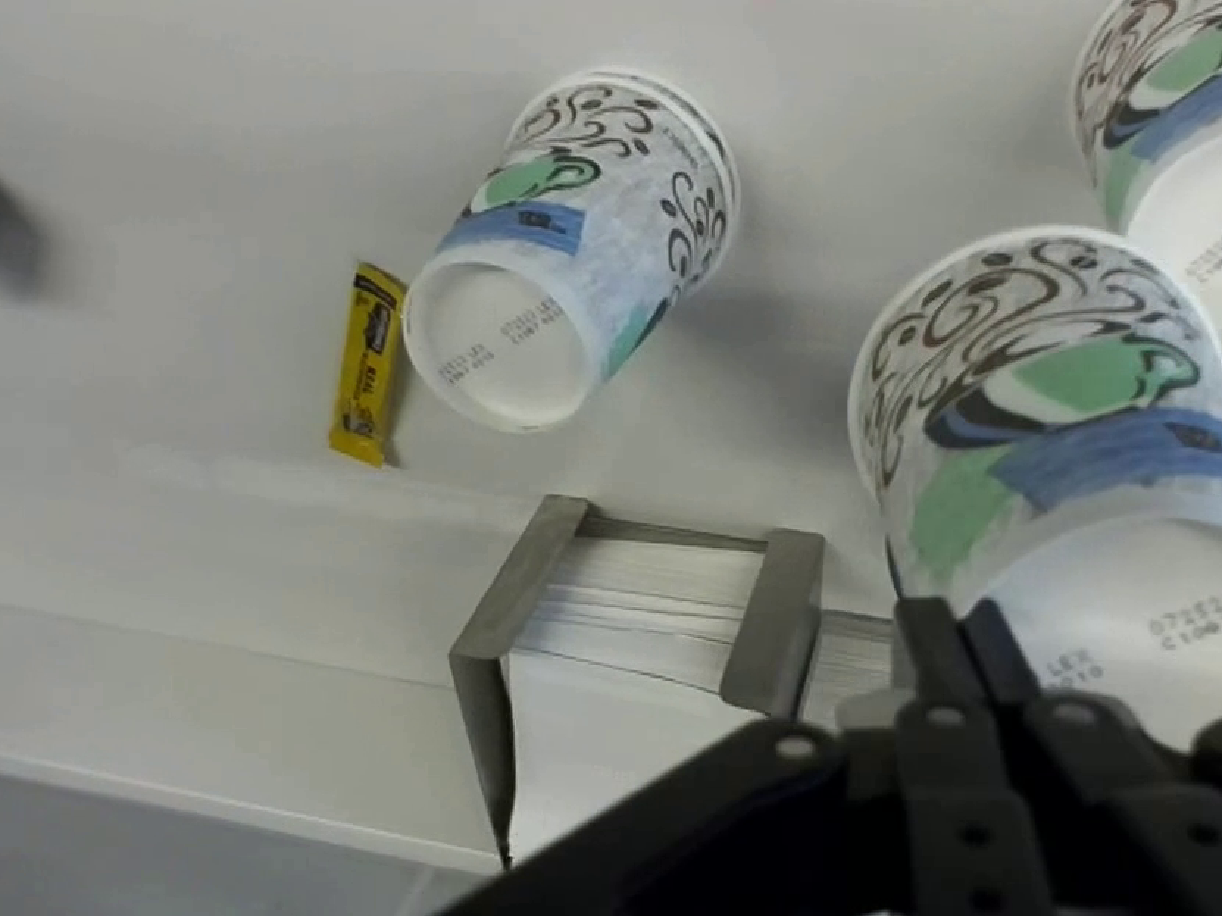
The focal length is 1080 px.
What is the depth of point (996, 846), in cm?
9.6
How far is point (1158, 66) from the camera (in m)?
0.29
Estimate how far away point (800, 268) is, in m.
0.42
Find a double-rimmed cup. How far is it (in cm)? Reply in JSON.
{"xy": [590, 250], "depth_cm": 31.9}
